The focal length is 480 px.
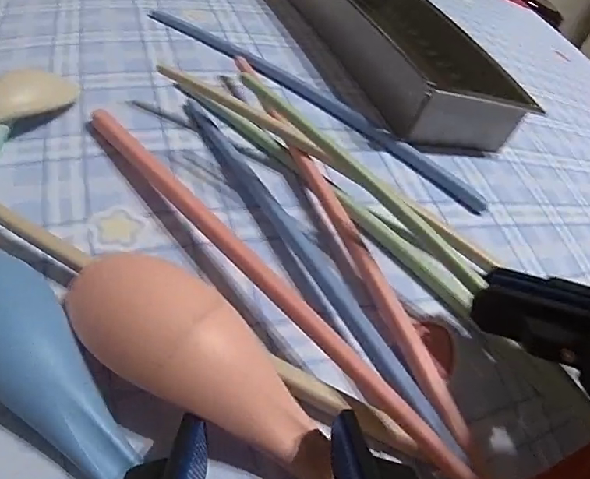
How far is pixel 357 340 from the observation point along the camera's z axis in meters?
0.159

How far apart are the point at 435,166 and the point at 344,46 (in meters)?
0.107

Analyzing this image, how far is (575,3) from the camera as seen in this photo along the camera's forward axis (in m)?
1.671

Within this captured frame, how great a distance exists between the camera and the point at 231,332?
0.383ft

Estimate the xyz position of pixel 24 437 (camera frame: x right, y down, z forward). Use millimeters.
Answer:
(-73, 51, 106)

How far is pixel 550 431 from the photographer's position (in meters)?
0.160

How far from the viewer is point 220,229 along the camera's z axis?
0.534 feet

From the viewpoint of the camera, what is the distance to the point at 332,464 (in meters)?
0.110

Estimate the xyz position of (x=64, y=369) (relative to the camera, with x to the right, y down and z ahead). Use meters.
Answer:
(-0.060, 0.032, 0.111)

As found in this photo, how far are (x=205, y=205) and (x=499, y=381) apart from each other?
13.2cm

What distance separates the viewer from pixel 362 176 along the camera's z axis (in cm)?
19.0

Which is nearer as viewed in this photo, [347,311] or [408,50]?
[347,311]

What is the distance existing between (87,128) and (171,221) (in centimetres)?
6.4

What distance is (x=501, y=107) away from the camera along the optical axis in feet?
0.802

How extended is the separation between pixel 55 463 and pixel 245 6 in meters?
0.311

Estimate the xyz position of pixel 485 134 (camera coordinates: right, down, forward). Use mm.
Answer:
(112, -64, 263)

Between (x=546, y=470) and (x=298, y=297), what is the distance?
0.116 metres

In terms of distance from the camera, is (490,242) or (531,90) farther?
(531,90)

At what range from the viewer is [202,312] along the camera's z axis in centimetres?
11.6

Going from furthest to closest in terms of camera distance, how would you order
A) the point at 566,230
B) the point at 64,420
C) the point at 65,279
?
1. the point at 566,230
2. the point at 65,279
3. the point at 64,420

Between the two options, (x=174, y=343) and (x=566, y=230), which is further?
(x=566, y=230)

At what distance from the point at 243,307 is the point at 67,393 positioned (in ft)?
0.213

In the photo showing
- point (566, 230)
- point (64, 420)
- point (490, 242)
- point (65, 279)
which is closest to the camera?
point (64, 420)
